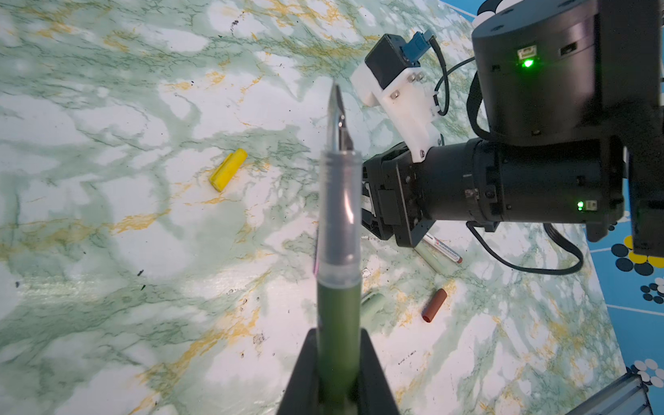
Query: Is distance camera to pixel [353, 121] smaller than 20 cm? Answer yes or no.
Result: No.
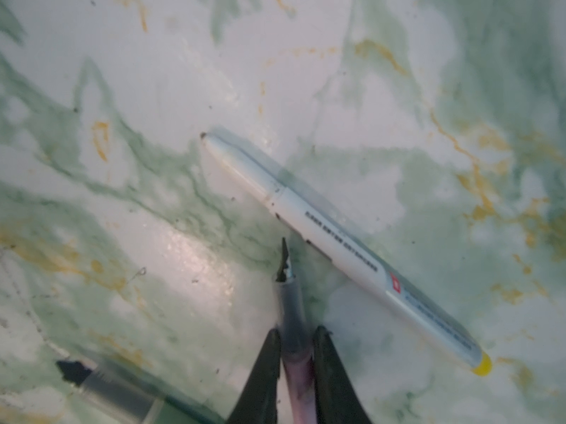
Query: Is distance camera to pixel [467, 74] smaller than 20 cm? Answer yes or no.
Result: Yes.
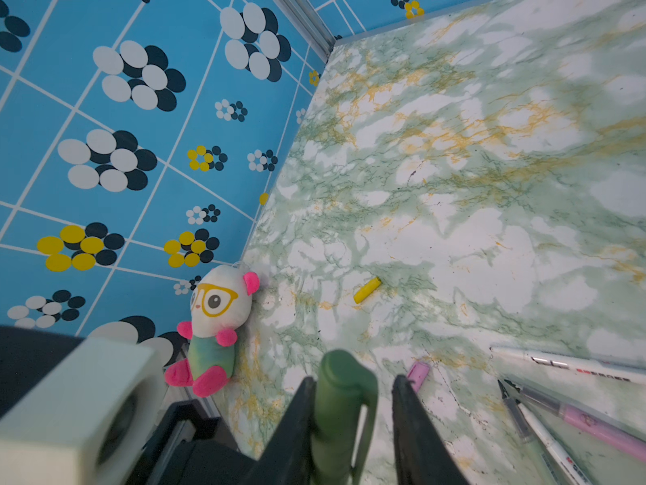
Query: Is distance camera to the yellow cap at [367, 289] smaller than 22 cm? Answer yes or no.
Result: No.
